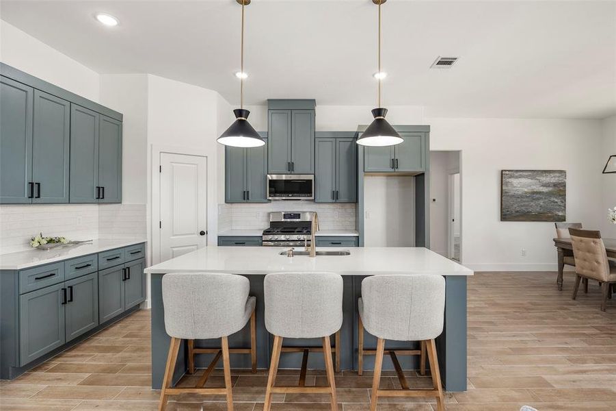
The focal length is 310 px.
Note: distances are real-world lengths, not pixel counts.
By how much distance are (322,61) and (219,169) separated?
85.2 inches

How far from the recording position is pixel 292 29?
9.35 ft

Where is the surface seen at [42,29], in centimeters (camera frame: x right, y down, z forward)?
(-247, -164, 289)

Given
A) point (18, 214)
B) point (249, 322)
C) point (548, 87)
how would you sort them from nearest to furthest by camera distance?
point (249, 322) → point (18, 214) → point (548, 87)

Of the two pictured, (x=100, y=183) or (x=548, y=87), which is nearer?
(x=100, y=183)

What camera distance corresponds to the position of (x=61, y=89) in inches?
118

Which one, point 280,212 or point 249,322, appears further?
point 280,212

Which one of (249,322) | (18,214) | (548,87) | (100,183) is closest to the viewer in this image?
(249,322)

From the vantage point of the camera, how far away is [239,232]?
4633 millimetres

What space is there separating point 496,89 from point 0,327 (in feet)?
19.3

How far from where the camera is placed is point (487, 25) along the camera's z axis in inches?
109

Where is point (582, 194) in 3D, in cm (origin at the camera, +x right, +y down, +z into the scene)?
(515, -21, 584)

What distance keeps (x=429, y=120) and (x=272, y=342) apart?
5.09 m

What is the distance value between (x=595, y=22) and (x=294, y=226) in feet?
13.2

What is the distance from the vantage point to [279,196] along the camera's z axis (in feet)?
15.5

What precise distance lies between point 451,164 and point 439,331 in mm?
6255

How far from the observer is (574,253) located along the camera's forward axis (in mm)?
4148

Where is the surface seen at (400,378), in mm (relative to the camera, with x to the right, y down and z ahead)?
(617, 1154, 2080)

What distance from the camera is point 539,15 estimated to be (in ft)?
8.61

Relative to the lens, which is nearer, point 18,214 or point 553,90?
point 18,214

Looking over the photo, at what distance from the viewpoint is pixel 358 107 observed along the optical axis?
506 centimetres

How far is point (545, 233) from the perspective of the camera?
19.2ft

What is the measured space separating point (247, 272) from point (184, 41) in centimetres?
244
